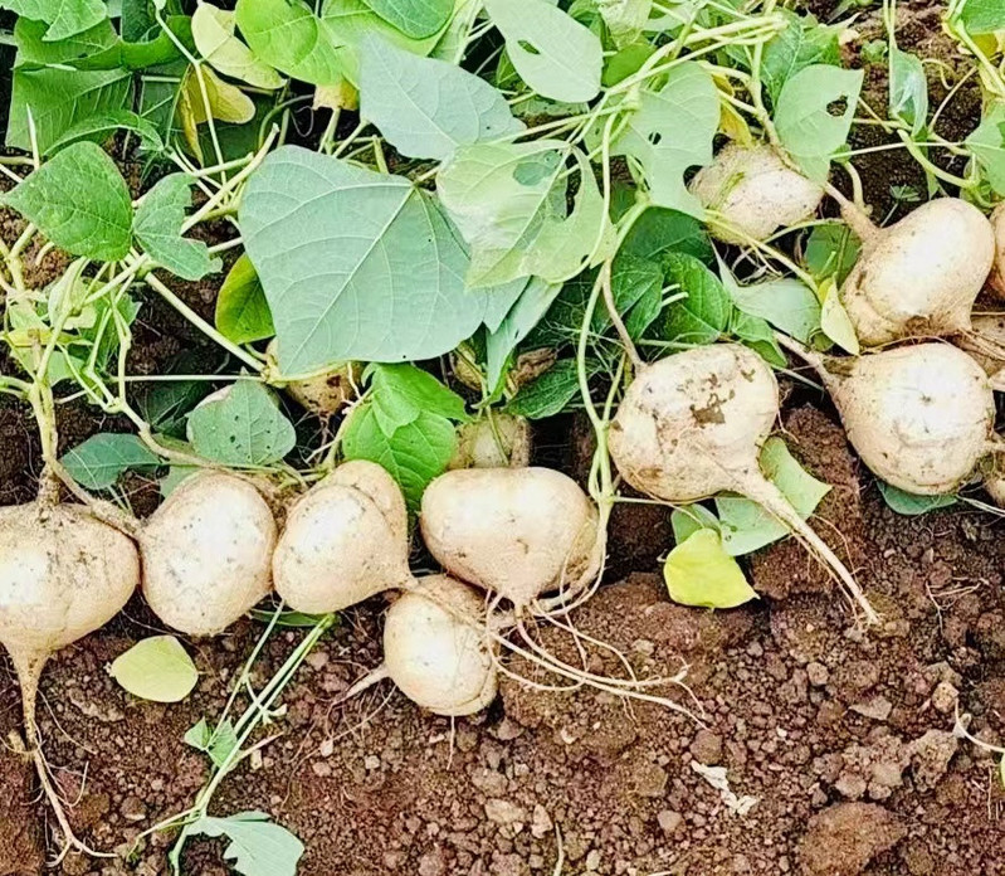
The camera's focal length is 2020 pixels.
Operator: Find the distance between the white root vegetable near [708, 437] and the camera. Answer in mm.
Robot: 1090 mm.
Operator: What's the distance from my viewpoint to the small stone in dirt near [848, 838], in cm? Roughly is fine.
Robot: 110 cm.
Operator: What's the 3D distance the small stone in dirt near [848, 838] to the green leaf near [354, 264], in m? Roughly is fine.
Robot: 0.41 m.
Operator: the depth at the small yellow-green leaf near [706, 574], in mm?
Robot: 1124 mm.
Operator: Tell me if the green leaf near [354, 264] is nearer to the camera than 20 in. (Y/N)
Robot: N.
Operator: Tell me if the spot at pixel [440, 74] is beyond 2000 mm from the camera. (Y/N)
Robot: N.
